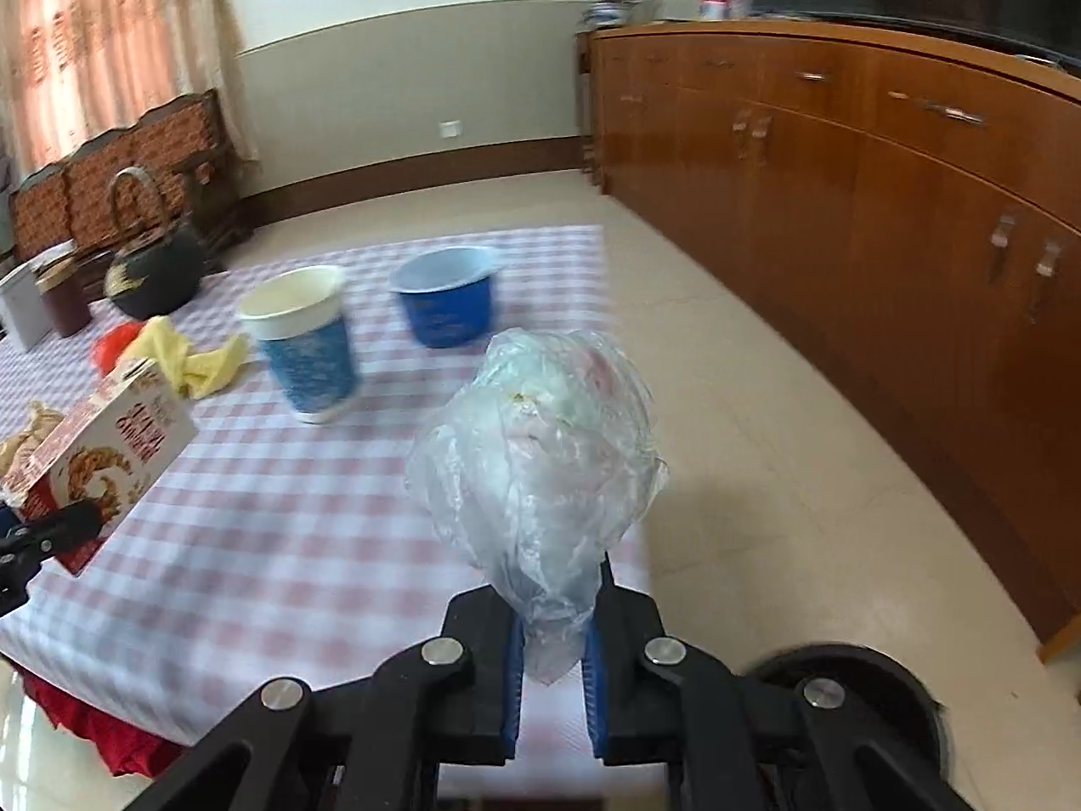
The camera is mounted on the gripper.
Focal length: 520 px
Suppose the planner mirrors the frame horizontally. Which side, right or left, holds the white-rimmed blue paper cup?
right
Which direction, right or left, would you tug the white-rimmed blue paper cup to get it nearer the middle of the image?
right
